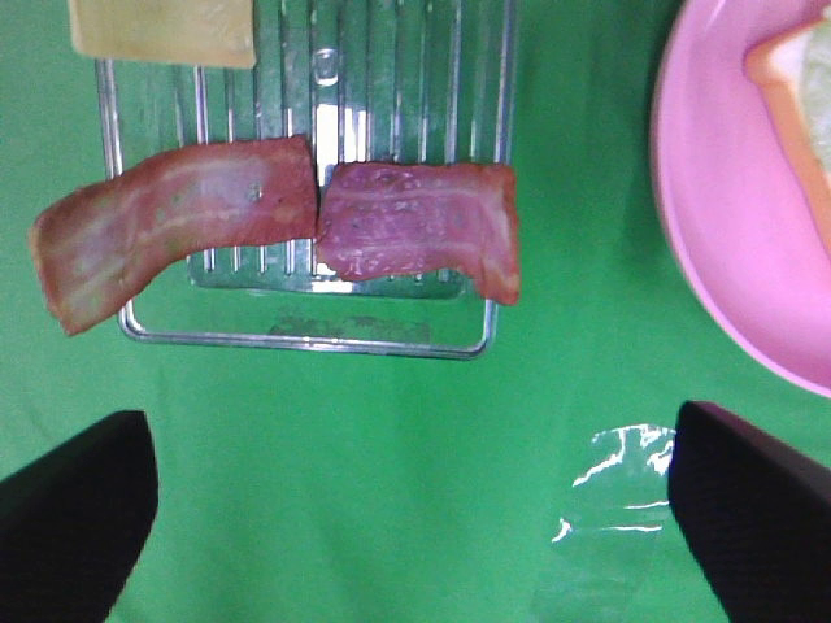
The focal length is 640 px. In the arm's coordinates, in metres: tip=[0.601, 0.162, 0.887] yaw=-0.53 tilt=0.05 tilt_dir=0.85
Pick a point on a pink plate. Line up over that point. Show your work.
Pink plate: pixel (743, 236)
Going straight down, the gripper lands at: (403, 248)
Offset right in the picture ≈ 0.137 m
Offset up in the picture ≈ 0.008 m
Picture right, in the arm's axes = (cos(yaw), sin(yaw)) = (cos(-0.53), sin(-0.53)) = (0.863, -0.506)
Picture up, in the arm's axes = (-sin(yaw), cos(yaw)) = (0.506, 0.863)
Move = offset right · picture right + offset up · picture up = 0.137 · (0.863, -0.506) + 0.008 · (0.506, 0.863) = (0.122, -0.062) m
Target = tip + move = (0.601, 0.162) + (0.122, -0.062) = (0.723, 0.100) m
Distance to move = √(0.122² + (-0.062)²) = 0.137 m
Lined up before moving (within 0.02 m)? 0.137 ≥ 0.02, so no
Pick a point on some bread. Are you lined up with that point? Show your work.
Bread: pixel (774, 61)
Going straight down, the gripper lands at: (403, 248)
Offset right in the picture ≈ 0.128 m
Offset up in the picture ≈ 0.074 m
Picture right, in the arm's axes = (cos(yaw), sin(yaw)) = (cos(-0.53), sin(-0.53)) = (0.863, -0.506)
Picture up, in the arm's axes = (-sin(yaw), cos(yaw)) = (0.506, 0.863)
Move = offset right · picture right + offset up · picture up = 0.128 · (0.863, -0.506) + 0.074 · (0.506, 0.863) = (0.148, -0.001) m
Target = tip + move = (0.601, 0.162) + (0.148, -0.001) = (0.749, 0.161) m
Distance to move = √(0.148² + (-0.001)²) = 0.148 m
Lined up (within 0.02 m)? 0.148 ≥ 0.02, so no
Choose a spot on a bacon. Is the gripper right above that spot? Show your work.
Bacon: pixel (99, 245)
Going straight down, the gripper lands at: (403, 248)
Offset right in the picture ≈ -0.098 m
Offset up in the picture ≈ 0.013 m
Picture right, in the arm's axes = (cos(yaw), sin(yaw)) = (cos(-0.53), sin(-0.53)) = (0.863, -0.506)
Picture up, in the arm's axes = (-sin(yaw), cos(yaw)) = (0.506, 0.863)
Move = offset right · picture right + offset up · picture up = -0.098 · (0.863, -0.506) + 0.013 · (0.506, 0.863) = (-0.078, 0.061) m
Target = tip + move = (0.601, 0.162) + (-0.078, 0.061) = (0.523, 0.223) m
Distance to move = √((-0.078)² + 0.061²) = 0.099 m
Lined up (within 0.02 m)? 0.099 ≥ 0.02, so no
